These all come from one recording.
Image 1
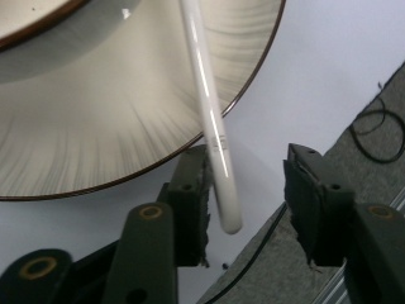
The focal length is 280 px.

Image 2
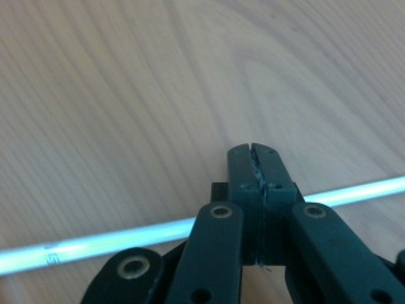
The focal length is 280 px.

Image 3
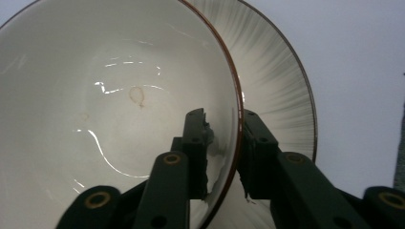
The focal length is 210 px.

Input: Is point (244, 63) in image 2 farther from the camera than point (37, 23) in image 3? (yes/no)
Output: yes
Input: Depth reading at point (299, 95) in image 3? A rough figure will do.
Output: approximately 0.11 meters
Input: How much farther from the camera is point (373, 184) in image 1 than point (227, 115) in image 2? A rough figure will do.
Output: 0.75 meters
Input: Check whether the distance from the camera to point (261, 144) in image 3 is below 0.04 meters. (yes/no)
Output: no
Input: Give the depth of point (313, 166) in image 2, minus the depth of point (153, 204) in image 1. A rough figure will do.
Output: 0.04 meters
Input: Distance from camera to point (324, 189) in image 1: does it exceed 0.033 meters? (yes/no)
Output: yes
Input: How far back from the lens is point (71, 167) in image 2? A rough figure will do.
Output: approximately 0.13 meters
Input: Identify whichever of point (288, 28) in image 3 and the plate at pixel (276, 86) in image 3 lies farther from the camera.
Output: point (288, 28) in image 3
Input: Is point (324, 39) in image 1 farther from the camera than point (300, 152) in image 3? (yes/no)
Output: yes
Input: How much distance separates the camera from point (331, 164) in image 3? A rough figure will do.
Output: approximately 0.13 meters
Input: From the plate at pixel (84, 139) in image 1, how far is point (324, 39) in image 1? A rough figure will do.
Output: approximately 0.12 meters
